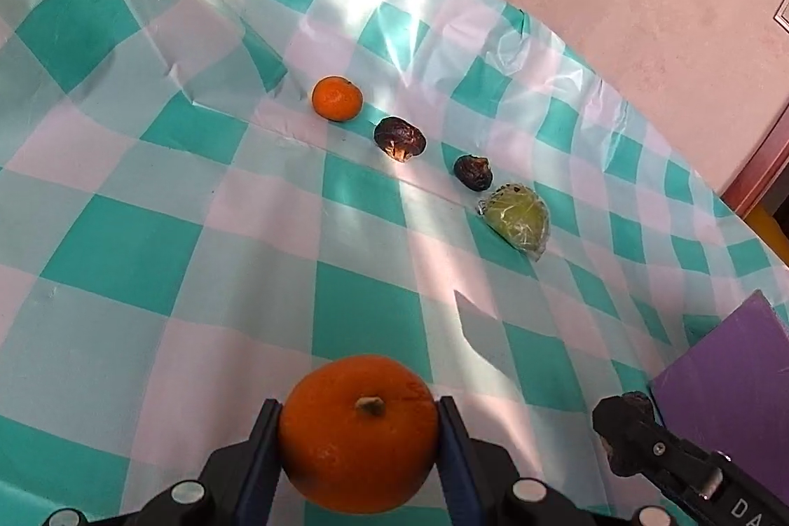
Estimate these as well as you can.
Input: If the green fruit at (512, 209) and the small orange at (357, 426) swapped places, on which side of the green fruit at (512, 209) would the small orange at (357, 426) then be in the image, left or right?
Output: Right.
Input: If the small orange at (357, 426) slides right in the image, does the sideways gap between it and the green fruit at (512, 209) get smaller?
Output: Yes.
